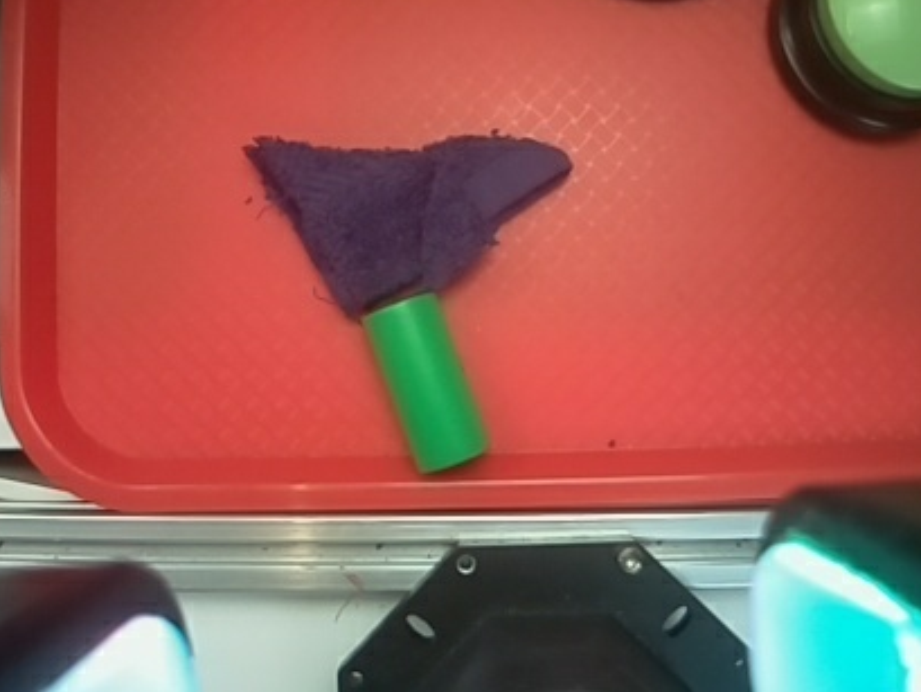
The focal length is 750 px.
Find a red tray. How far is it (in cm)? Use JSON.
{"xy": [789, 355], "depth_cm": 29.0}
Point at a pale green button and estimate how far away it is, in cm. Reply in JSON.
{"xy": [897, 5], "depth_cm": 26.5}
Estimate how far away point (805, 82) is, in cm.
28.3
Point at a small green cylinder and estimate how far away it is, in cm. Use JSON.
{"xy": [424, 386], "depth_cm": 26.4}
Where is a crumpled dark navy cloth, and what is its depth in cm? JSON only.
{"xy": [406, 208], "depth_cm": 27.1}
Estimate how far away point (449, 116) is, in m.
0.290
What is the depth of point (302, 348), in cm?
28.7
